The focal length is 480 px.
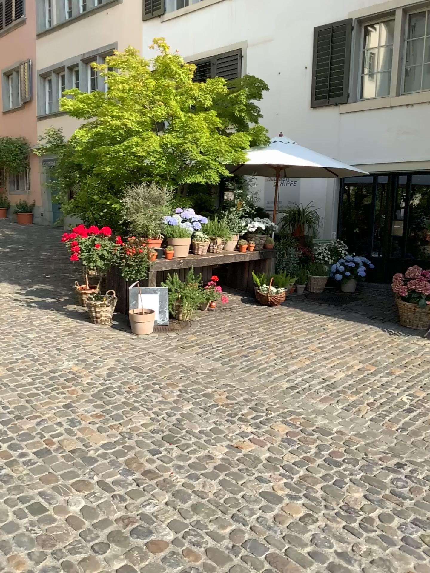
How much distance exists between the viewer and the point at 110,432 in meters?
2.97

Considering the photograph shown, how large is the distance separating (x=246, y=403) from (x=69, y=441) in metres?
1.33

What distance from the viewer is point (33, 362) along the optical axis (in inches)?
161

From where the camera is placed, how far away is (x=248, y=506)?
7.72 ft

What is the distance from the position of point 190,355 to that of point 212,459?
187 centimetres

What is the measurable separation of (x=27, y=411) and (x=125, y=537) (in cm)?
143

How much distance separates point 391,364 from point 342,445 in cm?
199

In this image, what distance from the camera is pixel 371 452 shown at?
297 cm

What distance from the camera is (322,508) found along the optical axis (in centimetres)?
237

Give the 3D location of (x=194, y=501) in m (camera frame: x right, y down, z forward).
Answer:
(-0.10, 1.07, 2.36)

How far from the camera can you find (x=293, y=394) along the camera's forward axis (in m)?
3.82

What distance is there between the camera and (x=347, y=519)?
2301mm

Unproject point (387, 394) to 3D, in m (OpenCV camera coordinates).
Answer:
(1.42, 0.91, 3.96)

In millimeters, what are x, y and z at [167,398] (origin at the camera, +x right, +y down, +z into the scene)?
(-357, 846, 3547)

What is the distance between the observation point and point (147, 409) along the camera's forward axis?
3328mm

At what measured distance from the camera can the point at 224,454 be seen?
2812 millimetres

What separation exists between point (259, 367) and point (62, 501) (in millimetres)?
2434
